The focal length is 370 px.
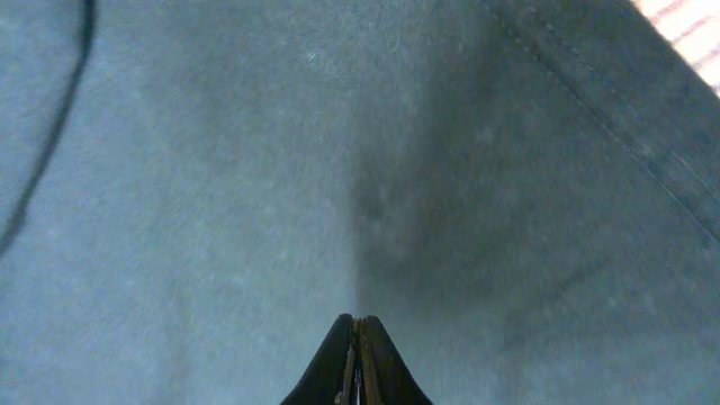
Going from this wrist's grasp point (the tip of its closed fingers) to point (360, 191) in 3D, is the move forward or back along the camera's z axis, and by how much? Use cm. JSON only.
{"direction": "forward", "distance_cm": 2.0}

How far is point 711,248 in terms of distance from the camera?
0.095 meters

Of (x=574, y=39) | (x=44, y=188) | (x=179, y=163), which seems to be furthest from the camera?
(x=44, y=188)

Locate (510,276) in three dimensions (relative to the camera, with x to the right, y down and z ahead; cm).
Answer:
(4.8, 2.3, 11.3)

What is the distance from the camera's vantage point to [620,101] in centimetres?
8.7

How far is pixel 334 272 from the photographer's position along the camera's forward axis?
13.1 cm

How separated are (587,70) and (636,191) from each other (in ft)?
0.114

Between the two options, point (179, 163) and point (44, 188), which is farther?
point (44, 188)

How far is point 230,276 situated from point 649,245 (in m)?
0.141

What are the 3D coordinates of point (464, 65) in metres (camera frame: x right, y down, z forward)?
(0.027, -0.034, 0.093)

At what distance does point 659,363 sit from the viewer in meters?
0.112

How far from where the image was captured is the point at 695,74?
0.081 meters

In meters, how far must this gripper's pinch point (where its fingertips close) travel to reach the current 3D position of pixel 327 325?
0.051

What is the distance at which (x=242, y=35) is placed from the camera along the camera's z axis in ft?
0.344

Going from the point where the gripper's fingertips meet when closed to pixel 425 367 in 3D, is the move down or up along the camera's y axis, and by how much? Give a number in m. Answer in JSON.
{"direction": "down", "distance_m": 0.029}

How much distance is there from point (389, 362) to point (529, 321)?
0.240 feet

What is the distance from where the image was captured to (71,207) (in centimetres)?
15.7

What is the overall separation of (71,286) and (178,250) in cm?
8.1

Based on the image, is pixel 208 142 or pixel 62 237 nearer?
pixel 208 142

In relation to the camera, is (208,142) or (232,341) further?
(232,341)

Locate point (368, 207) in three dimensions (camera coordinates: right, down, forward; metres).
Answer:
(0.004, 0.002, 0.117)

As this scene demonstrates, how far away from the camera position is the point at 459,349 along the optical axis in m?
0.131

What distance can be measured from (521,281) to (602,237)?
2.6 centimetres

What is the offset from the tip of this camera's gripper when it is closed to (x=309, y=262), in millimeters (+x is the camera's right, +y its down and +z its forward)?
(-17, -12, 38)

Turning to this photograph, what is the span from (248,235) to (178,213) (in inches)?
1.18

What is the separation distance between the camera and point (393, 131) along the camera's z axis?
10.4 centimetres

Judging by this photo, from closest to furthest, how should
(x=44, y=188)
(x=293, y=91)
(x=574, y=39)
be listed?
(x=574, y=39) → (x=293, y=91) → (x=44, y=188)
